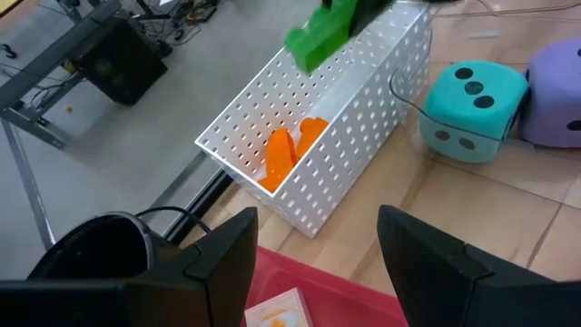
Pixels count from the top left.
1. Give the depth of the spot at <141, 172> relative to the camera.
Roughly 1952 millimeters from the viewpoint.
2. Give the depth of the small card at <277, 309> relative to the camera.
Roughly 309 millimeters from the viewpoint.
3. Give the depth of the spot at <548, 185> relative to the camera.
Roughly 301 millimeters from the viewpoint.
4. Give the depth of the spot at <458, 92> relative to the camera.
Roughly 299 millimeters from the viewpoint.
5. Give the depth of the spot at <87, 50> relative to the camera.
Roughly 2062 millimeters from the viewpoint.
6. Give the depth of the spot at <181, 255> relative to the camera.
Roughly 68 millimeters from the viewpoint.
